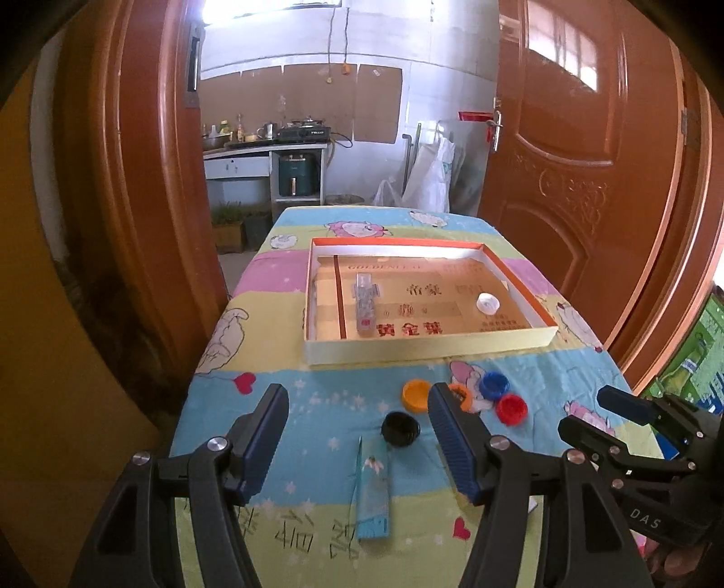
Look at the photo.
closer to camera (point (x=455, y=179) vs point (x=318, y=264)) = point (x=318, y=264)
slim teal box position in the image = (x=373, y=488)
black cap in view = YES
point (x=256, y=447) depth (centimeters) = 8
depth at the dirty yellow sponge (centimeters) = Not visible
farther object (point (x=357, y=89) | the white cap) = point (x=357, y=89)
